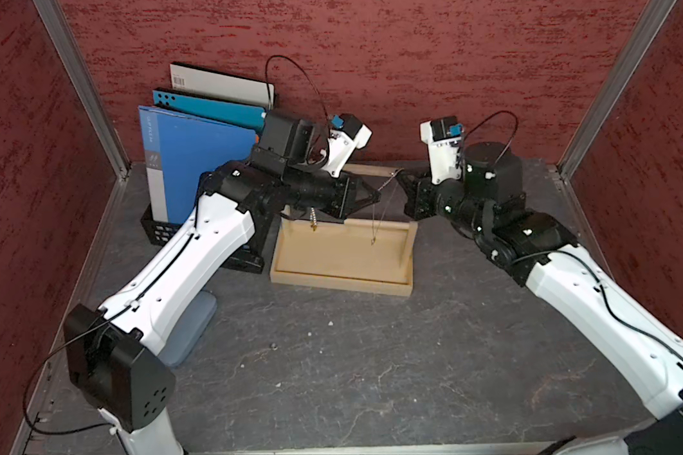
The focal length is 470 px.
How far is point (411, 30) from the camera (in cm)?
97.0
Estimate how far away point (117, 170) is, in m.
1.247
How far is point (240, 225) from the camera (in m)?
0.528
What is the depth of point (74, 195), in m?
1.047
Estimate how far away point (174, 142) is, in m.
0.902
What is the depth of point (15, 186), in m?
0.842
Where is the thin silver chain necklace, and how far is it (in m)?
(375, 225), 0.934 m
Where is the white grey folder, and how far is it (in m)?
(202, 82), 1.008 m
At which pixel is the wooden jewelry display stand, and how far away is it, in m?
(374, 256), 1.045 m
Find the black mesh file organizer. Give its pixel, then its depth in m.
(247, 258), 1.025 m
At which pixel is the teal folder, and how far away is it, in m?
(251, 116), 0.934 m
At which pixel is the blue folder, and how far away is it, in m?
(175, 144), 0.901 m
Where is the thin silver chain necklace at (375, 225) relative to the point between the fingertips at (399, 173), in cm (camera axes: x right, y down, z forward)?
-2.2, 9.0, 16.9
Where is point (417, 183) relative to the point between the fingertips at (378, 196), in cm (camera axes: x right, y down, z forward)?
4.5, -1.7, -8.2
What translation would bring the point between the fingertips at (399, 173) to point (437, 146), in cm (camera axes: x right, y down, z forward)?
3.8, -3.2, -9.8
